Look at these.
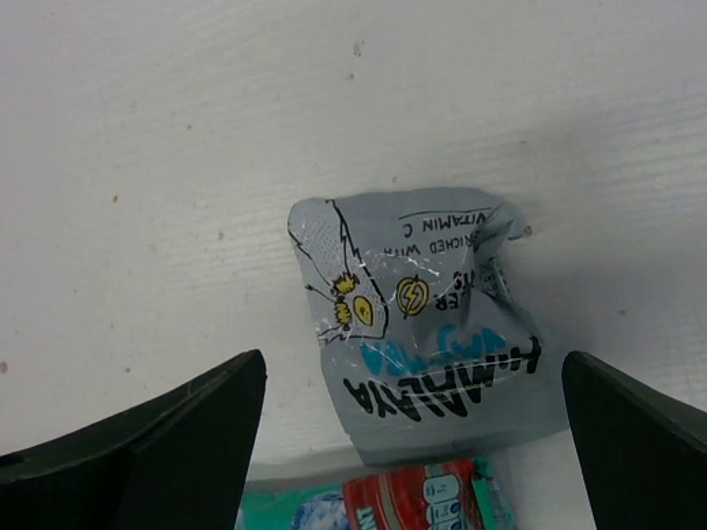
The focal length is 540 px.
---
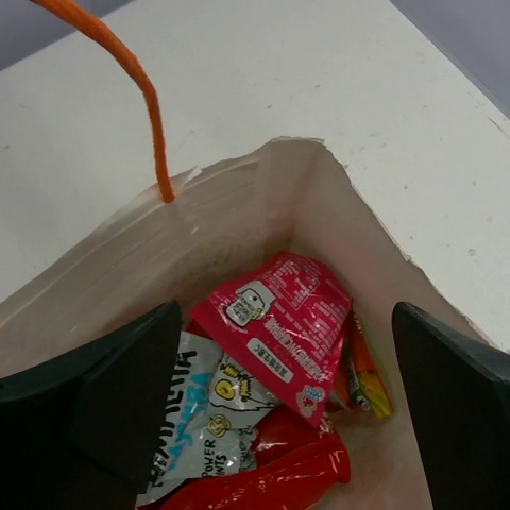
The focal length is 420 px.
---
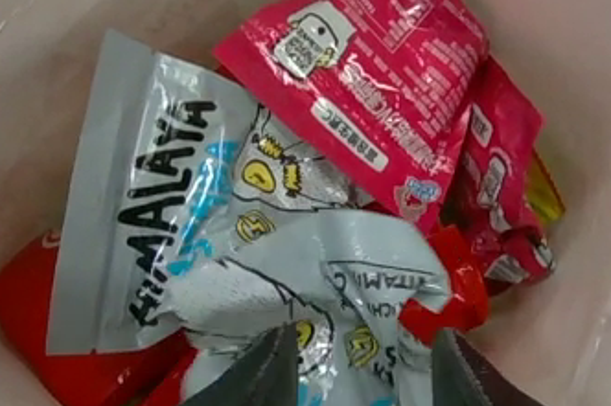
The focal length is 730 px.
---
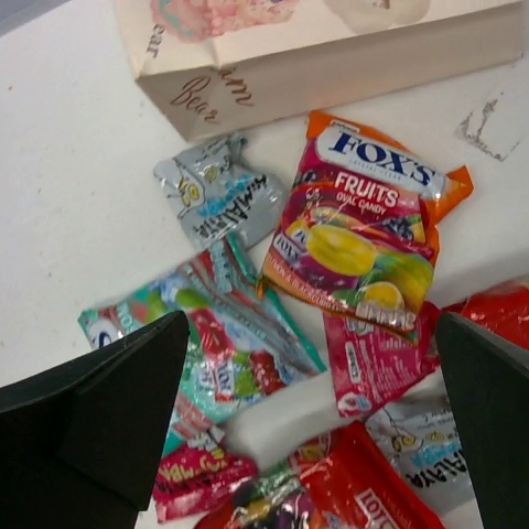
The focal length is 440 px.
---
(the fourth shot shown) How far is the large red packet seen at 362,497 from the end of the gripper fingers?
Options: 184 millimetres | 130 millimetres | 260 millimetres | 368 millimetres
184 millimetres
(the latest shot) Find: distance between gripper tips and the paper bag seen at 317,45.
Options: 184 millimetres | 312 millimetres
184 millimetres
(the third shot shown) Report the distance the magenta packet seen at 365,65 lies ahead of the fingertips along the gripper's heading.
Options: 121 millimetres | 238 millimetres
121 millimetres
